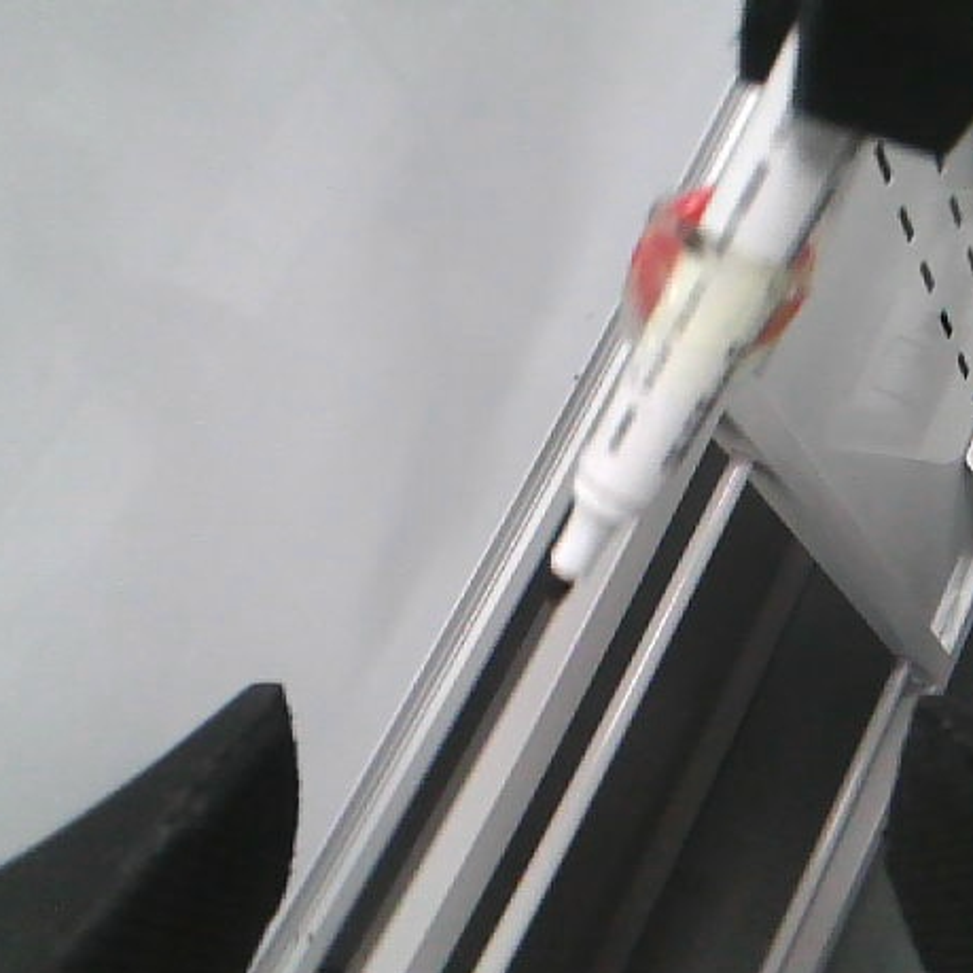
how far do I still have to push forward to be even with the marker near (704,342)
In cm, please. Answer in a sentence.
Measured along the approach axis, the fingertips are short of the marker near (704,342) by 4.6 cm.
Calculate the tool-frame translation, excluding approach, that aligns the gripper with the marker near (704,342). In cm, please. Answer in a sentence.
To line the gripper up with the marker near (704,342), it should move 1.6 cm to the right and 3.7 cm up.
